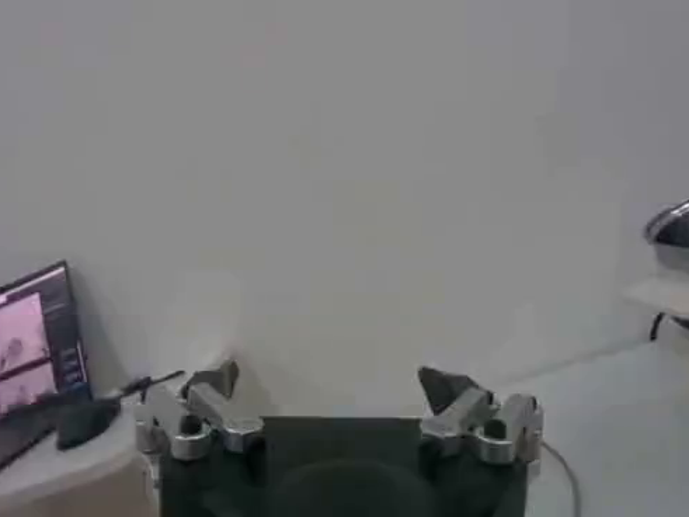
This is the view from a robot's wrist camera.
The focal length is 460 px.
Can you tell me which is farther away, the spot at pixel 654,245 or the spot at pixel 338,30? the spot at pixel 338,30
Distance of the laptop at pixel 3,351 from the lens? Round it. 78 cm
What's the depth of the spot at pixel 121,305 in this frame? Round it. 79 cm
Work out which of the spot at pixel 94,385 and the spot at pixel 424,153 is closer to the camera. the spot at pixel 424,153
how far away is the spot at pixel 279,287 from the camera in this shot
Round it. 75 cm
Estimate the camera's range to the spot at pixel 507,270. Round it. 71 cm
